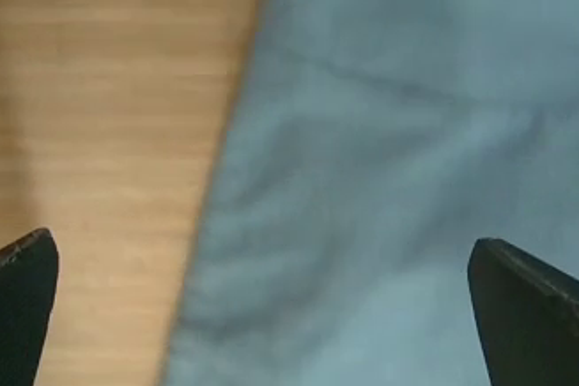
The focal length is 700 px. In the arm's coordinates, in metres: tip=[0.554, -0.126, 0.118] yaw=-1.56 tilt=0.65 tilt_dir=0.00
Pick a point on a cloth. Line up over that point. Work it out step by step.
Cloth: at (556, 16)
Spot straight below the gripper: (271, 155)
Gap right in the picture ~ 0.094 m
Gap up in the picture ~ 0.047 m
Picture right, in the arm's axes = (cos(yaw), sin(yaw)) = (cos(-1.56), sin(-1.56)) = (0.011, -1.000)
Picture up, in the arm's axes = (-sin(yaw), cos(yaw)) = (1.000, 0.011)
Move = gap right * picture right + gap up * picture up = 0.094 * (0.011, -1.000) + 0.047 * (1.000, 0.011) = (0.048, -0.093) m
Goal = tip + move = (0.554, -0.126) + (0.048, -0.093) = (0.602, -0.219) m
Distance to move = sqrt(0.048**2 + (-0.093)**2) = 0.105 m
Lined up to begin with (within 0.02 m)? 0.105 >= 0.02, so no
